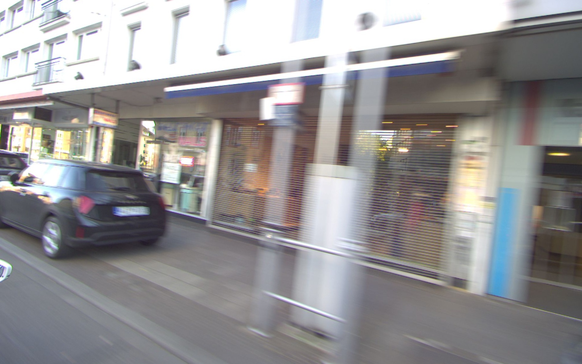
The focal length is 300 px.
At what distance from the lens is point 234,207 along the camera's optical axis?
8595mm

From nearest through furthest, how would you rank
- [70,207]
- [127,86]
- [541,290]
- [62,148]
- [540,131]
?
[70,207], [540,131], [541,290], [127,86], [62,148]

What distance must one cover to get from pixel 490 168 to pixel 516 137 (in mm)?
575

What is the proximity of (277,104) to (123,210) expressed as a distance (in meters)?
3.24

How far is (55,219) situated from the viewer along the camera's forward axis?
14.5 feet

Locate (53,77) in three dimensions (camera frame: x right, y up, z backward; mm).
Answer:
(-11742, 5332, -14700)

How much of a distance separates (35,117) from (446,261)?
1573 cm

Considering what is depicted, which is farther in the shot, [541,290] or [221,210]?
[221,210]

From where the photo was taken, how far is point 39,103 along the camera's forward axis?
11.3 metres

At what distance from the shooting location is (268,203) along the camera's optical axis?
23.7 feet

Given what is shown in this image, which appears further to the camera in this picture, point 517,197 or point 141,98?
point 141,98

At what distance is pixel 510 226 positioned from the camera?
4760 millimetres

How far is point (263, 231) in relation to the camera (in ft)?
25.1

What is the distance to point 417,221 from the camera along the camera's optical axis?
5.88 metres

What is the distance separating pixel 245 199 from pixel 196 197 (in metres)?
1.73

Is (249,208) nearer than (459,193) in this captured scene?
No

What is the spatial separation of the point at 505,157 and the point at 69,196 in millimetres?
6727

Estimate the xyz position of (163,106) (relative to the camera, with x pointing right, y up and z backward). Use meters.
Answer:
(-4.14, 2.57, -9.61)

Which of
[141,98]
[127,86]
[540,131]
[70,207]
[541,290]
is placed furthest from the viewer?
[141,98]

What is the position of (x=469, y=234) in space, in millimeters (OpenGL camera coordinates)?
(3032, -727, -5120)

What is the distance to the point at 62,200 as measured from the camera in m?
4.30

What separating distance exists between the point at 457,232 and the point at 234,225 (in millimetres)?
5148

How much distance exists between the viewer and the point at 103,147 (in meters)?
11.6
